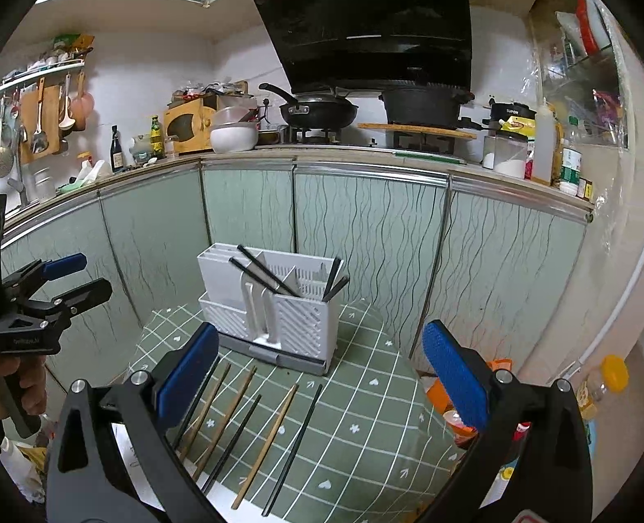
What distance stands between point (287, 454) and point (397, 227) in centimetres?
58.4

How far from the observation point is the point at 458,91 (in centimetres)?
58.3

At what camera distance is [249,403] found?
0.35 m

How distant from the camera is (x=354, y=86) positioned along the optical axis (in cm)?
99.6

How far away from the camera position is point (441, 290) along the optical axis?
25.79 inches

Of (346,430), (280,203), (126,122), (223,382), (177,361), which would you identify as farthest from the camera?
(126,122)

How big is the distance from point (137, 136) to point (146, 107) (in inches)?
7.22

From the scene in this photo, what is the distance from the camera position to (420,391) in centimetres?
36.4

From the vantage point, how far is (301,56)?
0.90 meters

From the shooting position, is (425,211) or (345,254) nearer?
(425,211)

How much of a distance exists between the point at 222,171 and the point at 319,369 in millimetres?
781

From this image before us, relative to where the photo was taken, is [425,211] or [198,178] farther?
[198,178]

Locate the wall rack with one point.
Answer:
(40, 75)

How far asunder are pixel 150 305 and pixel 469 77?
62.07 inches

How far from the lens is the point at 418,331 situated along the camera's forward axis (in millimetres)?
756

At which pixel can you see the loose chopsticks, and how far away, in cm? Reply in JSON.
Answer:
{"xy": [235, 437], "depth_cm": 28.5}

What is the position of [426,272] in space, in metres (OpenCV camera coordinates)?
(0.293, 0.031, 0.668)

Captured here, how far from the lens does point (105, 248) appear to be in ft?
1.96

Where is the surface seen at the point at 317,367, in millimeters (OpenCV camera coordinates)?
(-6, 173, 387)
